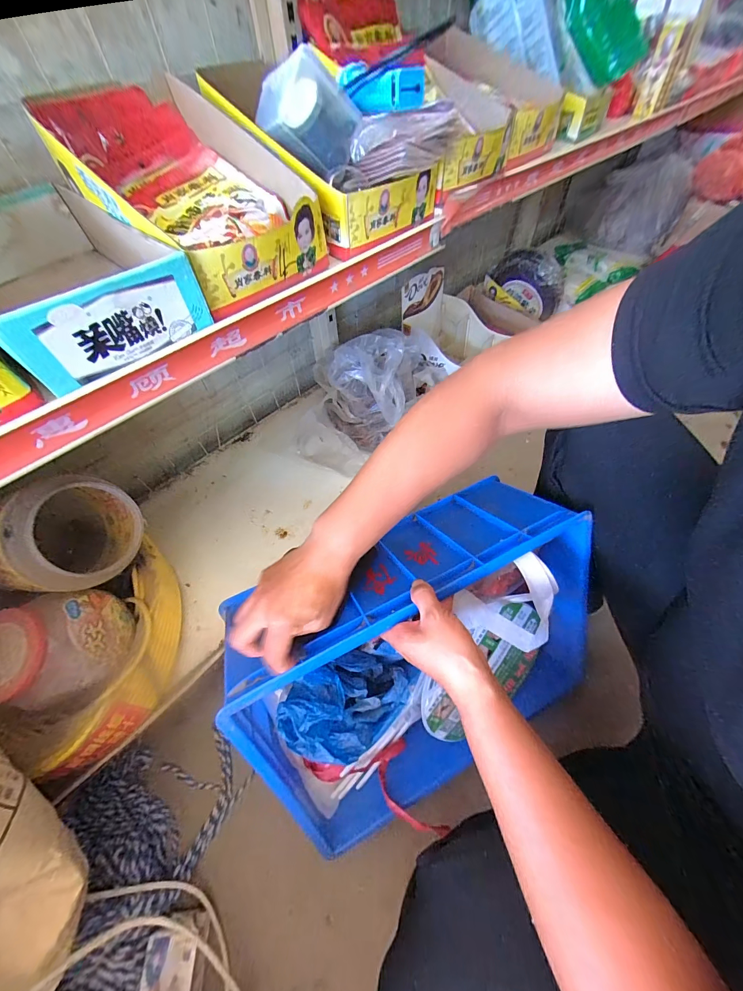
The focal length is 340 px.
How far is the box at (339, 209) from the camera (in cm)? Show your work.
Endpoints: (255, 61), (396, 234)
Physical size ≈ 27.7 cm
Size in the image = √((396 - 255)² + (234 - 61)²) = 223 px
Distance from the camera = focal length × physical size / size in the image = 340 × 27.7 / 223 = 42.2 cm
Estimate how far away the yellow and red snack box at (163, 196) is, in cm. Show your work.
Endpoints: (78, 90), (292, 284)
Physical size ≈ 31.0 cm
Size in the image = √((292 - 78)² + (284 - 90)²) = 289 px
Distance from the camera = focal length × physical size / size in the image = 340 × 31.0 / 289 = 36.5 cm
